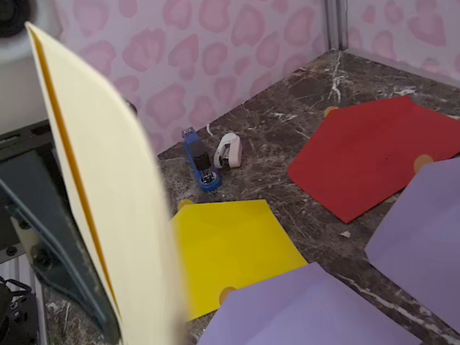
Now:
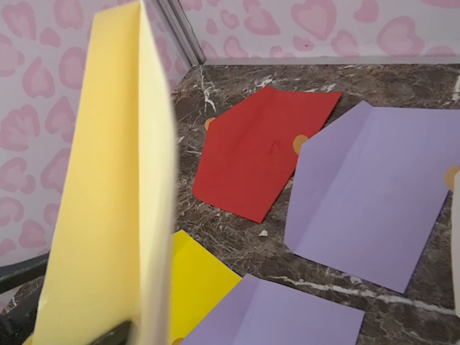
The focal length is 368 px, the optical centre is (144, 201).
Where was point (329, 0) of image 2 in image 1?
out of view
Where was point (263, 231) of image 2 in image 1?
[347, 231]
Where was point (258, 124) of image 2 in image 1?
[381, 131]
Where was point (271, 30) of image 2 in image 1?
[435, 40]
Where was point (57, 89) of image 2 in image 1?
[192, 25]
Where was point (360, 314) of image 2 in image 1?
[417, 342]
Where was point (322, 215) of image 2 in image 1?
[415, 240]
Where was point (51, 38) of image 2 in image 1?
out of view
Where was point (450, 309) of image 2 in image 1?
out of view
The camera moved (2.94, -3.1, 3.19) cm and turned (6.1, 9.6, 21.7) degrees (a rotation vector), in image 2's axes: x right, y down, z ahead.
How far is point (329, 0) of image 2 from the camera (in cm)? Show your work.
In image 1: out of view, so can't triangulate
Estimated depth ≈ 53.8 cm
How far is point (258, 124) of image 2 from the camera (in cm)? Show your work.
In image 1: (381, 131)
Lens distortion: small, but non-square pixels can throw off triangulation
Estimated depth ≈ 57.4 cm
